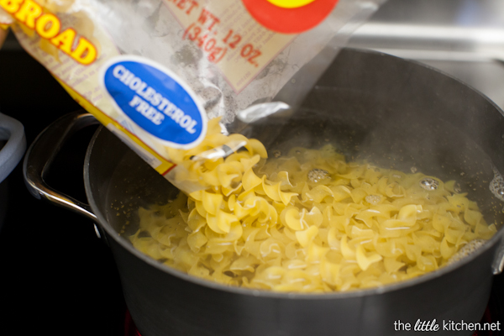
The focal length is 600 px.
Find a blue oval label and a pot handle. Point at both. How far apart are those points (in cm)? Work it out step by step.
Blue oval label: pixel (155, 100), depth ≈ 33.8 cm
Pot handle: pixel (46, 157), depth ≈ 37.1 cm
Offset in the image plane ≈ 7.9 cm
Depth offset = 37.1 - 33.8 = 3.3 cm
Total distance = √(offset in the image plane² + depth offset²) = √(7.9² + 3.3²) = 8.6 cm
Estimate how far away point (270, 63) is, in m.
0.366
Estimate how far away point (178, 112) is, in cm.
34.2
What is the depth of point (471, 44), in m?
0.491
